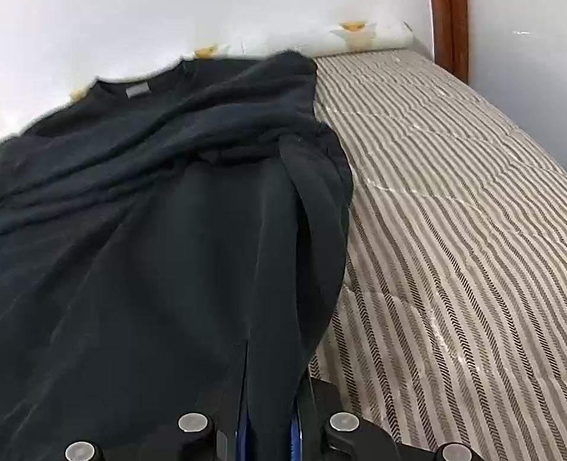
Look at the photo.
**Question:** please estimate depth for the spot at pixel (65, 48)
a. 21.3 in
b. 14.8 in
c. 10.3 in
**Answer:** a

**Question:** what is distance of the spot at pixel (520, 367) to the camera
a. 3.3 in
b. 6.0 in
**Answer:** b

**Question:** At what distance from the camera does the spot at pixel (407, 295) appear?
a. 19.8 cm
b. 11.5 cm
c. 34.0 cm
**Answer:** a

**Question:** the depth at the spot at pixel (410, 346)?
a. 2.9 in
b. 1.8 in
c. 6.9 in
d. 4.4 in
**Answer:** c

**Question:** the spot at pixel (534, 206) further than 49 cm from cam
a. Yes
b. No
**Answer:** b

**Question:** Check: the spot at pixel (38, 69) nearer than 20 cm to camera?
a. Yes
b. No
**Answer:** b

